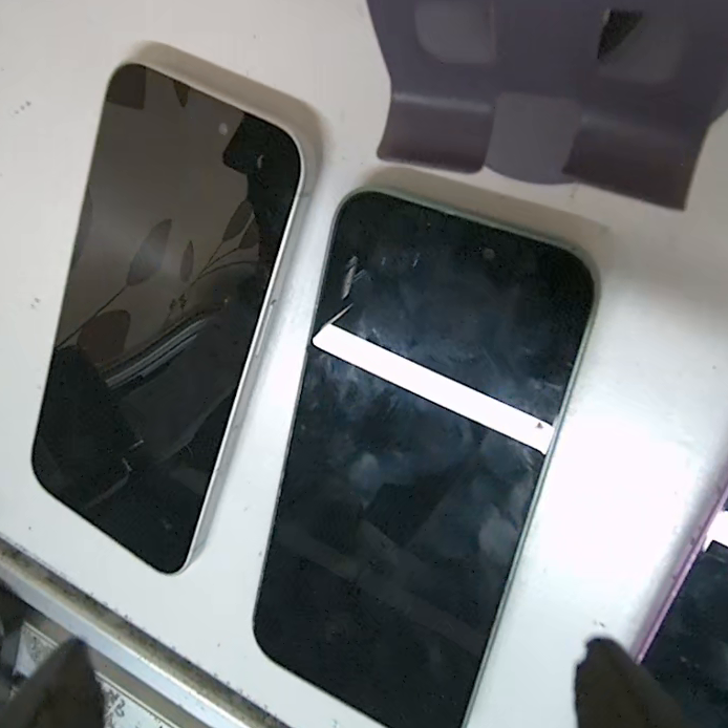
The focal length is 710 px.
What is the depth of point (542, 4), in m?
0.108
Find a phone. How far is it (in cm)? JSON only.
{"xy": [421, 458], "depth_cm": 19.6}
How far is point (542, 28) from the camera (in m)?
0.112
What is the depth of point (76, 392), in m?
0.240
